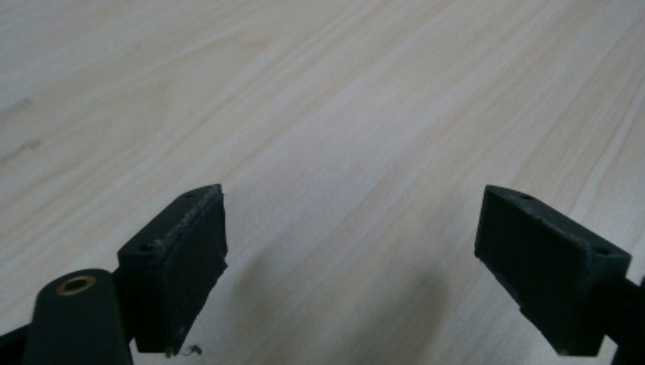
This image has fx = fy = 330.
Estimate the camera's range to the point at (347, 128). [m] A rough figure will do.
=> 0.15 metres
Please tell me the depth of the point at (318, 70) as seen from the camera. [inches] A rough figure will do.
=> 6 inches
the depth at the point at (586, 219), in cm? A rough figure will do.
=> 12 centimetres
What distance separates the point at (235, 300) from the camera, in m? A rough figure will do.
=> 0.11 metres
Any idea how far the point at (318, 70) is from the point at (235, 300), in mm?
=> 111 millimetres
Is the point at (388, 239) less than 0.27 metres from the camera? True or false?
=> true
